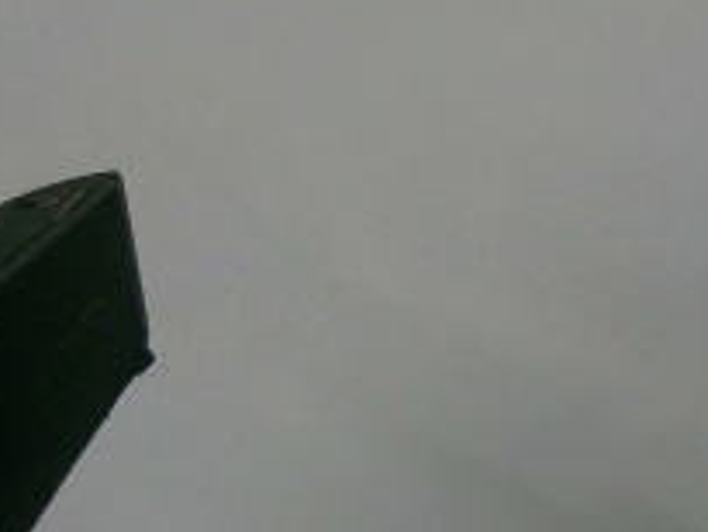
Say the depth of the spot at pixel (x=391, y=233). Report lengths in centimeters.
20.1 cm
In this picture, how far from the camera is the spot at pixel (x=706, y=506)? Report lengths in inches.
5.1 in
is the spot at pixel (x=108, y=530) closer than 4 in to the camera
No
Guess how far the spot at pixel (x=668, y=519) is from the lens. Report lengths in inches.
5.1 in
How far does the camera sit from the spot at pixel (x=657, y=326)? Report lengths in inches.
6.2 in
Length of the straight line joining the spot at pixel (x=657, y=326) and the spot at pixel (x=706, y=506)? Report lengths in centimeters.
4.1 cm
